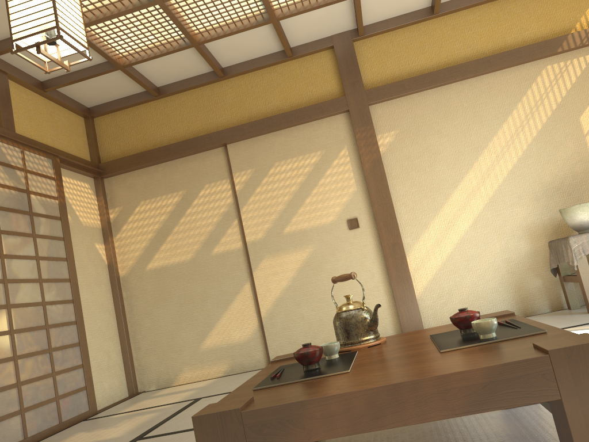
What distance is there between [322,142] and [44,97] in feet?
8.72

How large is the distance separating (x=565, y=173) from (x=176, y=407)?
3811 millimetres

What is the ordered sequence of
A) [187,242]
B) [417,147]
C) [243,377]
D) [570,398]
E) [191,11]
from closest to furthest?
[570,398] → [191,11] → [243,377] → [417,147] → [187,242]

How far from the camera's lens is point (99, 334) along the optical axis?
4759 millimetres

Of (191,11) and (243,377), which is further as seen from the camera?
(243,377)

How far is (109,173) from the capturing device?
5287mm

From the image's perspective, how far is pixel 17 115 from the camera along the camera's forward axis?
434 centimetres

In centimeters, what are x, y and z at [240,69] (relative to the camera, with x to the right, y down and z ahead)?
(-54, -153, 514)

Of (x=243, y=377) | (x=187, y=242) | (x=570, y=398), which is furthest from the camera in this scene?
(x=187, y=242)

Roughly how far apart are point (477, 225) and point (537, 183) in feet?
2.10

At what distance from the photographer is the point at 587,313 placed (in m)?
3.86

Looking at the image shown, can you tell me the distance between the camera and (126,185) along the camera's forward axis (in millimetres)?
5347

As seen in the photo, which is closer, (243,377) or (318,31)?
(243,377)

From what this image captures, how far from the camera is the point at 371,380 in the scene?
1.31 meters

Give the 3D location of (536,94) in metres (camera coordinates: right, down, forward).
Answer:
(2.21, -1.15, 4.66)

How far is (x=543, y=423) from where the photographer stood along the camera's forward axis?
1716mm

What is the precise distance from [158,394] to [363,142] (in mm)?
2977

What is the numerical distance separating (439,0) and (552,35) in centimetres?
110

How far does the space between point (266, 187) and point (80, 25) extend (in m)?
2.90

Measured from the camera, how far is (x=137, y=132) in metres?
5.36

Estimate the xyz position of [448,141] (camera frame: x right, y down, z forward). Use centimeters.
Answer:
(144, -74, 476)

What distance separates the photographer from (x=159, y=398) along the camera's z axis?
14.1ft
